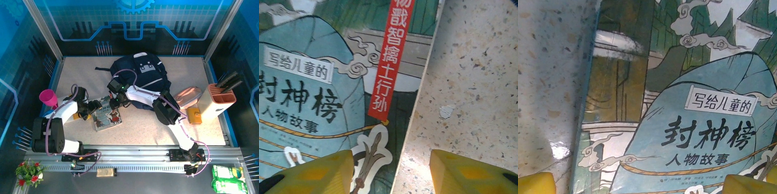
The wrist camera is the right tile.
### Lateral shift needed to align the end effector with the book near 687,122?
2.8 cm right

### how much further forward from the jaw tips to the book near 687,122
3.4 cm

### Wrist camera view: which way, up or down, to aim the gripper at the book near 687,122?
Up

